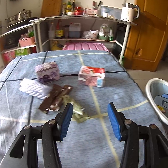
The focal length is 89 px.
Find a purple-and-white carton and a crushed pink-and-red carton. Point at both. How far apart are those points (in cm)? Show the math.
Purple-and-white carton: at (47, 72), depth ≈ 23.6 cm
Crushed pink-and-red carton: at (91, 76), depth ≈ 24.1 cm
Difference in the image plane ≈ 12.8 cm
Depth difference = 24.1 - 23.6 = 0.5 cm
Straight-line distance = √(difference in the image plane² + depth difference²) = √(12.8² + 0.5²) = 12.8 cm
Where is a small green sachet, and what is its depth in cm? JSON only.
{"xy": [77, 110], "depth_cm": 18.5}
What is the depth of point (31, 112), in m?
0.17
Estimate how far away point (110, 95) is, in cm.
23.7
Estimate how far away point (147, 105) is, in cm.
21.3
